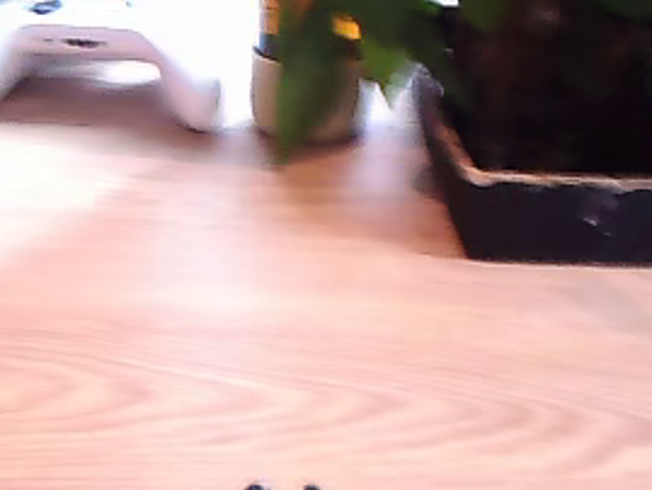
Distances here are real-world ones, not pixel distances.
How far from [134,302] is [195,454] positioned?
0.092 m

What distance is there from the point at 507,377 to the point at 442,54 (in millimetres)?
142

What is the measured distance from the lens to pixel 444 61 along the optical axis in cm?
46.3

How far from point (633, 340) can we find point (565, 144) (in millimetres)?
128

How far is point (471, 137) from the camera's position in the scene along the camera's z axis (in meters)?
0.496

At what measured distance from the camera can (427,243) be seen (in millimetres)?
473

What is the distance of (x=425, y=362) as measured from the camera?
1.304 ft

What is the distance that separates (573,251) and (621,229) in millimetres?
21

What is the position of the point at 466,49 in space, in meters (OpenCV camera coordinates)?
(0.060, -0.083, 0.477)

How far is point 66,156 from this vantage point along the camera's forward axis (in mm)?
524

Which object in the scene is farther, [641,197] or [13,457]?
[641,197]

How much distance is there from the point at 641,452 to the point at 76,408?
7.32 inches

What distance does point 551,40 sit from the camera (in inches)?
19.14

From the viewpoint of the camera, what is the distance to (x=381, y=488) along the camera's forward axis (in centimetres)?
33.9

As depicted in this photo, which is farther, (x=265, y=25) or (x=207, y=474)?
(x=265, y=25)

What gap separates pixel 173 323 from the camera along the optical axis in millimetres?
409

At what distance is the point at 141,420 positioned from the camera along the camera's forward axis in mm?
360

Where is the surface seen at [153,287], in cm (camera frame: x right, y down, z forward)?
(-6.8, 1.7, 42.9)

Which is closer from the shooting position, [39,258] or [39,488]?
[39,488]

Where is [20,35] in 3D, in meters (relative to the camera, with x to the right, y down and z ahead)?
(-0.157, -0.108, 0.565)

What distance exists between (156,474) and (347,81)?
250 mm
